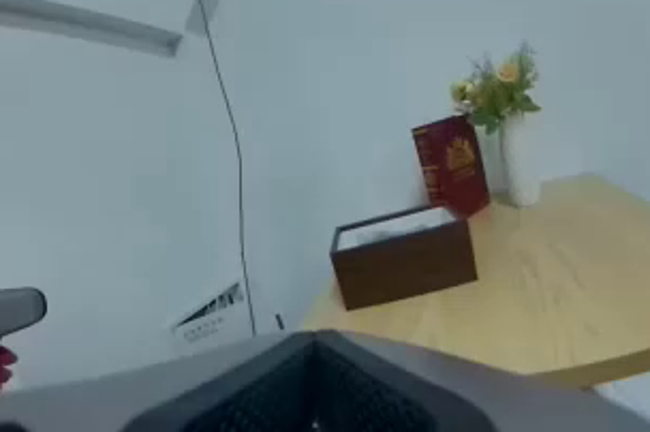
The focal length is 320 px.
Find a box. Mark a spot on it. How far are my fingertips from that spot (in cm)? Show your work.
Where the fingertips would meet: at (290, 325), depth ≈ 10.7 cm
Box: at (392, 257), depth ≈ 43.9 cm
Forward = object depth - fingertip depth = 43.9 - 10.7 = 33.2 cm
Right of the fingertips ≈ 12.3 cm
Down from the fingertips ≈ 6.5 cm
Straight-line distance = sqrt(forward^2 + right^2 + down^2) = sqrt(33.2^2 + 12.3^2 + 6.5^2) = 36.0 cm
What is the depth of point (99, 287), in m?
0.611
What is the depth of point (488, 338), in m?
0.300
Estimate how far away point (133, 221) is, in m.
0.738
